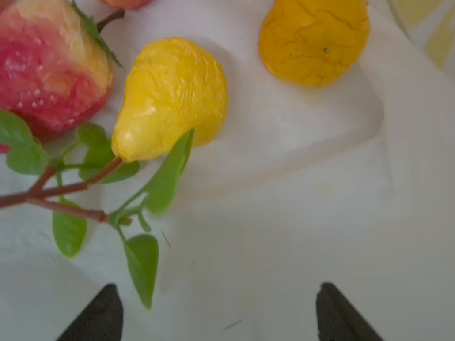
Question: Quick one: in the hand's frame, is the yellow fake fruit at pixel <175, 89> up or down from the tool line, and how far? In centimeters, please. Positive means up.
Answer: 4.0

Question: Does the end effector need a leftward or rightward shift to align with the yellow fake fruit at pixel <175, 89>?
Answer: left

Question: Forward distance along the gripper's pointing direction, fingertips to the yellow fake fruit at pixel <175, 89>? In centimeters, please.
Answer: 7.5

